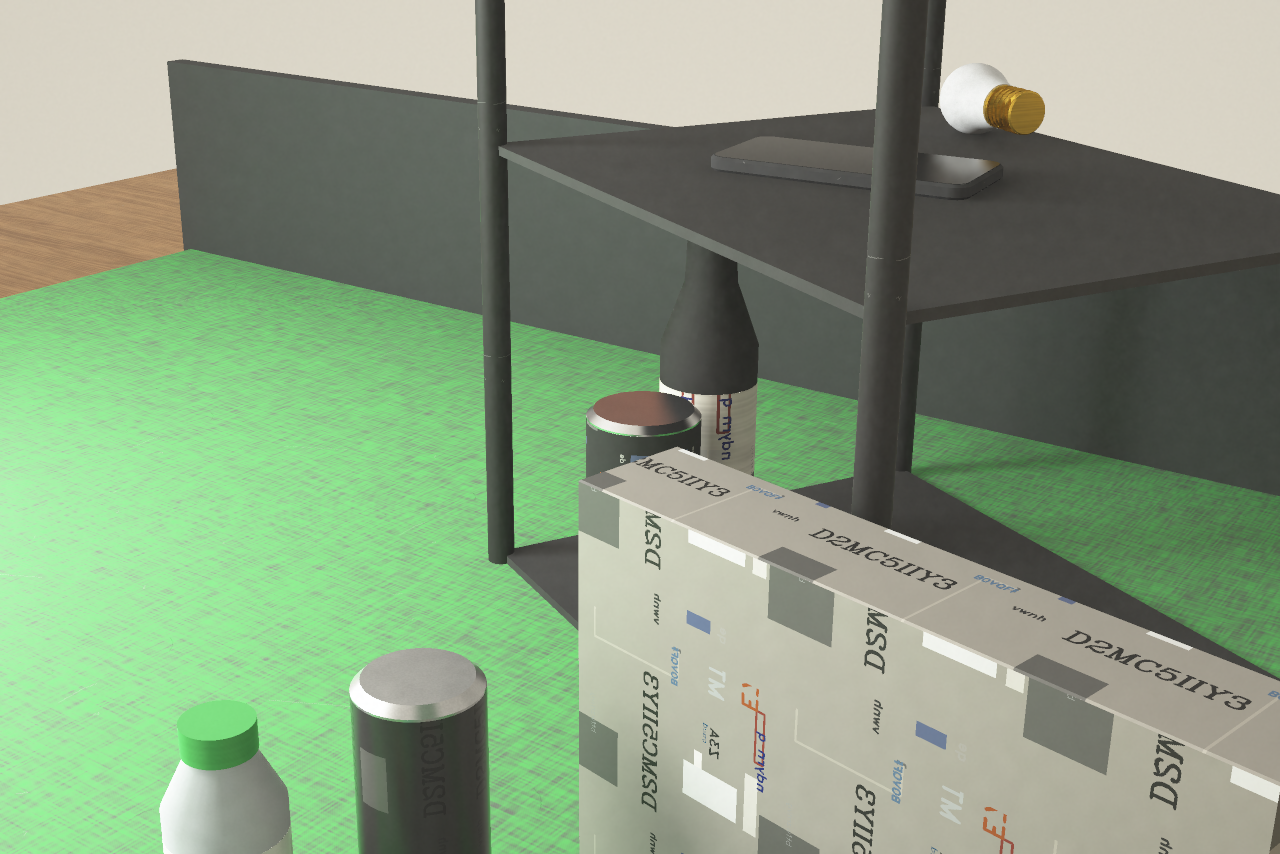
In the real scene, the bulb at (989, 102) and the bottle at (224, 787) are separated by 0.589 metres, point to point.
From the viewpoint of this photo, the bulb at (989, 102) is 0.961 metres away.
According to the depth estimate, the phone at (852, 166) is 0.868 metres from the camera.
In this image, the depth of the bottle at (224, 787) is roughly 0.628 metres.
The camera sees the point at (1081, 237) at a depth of 0.765 metres.
